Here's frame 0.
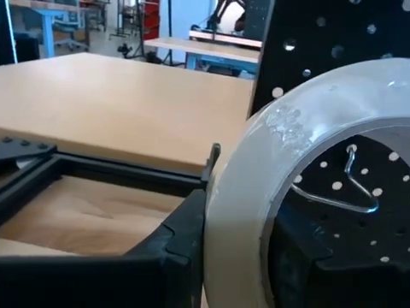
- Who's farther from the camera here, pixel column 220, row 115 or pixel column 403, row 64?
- pixel column 220, row 115
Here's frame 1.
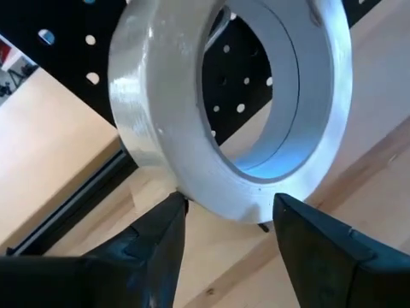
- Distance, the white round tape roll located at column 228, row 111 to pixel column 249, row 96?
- roughly 1.6 cm
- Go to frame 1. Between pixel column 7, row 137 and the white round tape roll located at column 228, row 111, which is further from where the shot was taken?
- pixel column 7, row 137
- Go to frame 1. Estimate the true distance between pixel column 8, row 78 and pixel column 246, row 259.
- roughly 417.4 cm
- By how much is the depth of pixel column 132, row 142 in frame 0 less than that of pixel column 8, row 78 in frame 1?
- 298.1 cm
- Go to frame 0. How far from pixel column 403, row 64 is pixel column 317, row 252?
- roughly 6.2 cm
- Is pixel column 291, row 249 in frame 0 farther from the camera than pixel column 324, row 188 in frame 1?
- nope
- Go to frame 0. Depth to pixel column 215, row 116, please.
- roughly 54.6 cm
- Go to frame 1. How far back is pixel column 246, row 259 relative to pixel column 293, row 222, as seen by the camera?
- roughly 7.5 cm
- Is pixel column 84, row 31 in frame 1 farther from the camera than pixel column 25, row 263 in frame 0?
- yep
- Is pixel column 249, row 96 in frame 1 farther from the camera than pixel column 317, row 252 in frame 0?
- yep
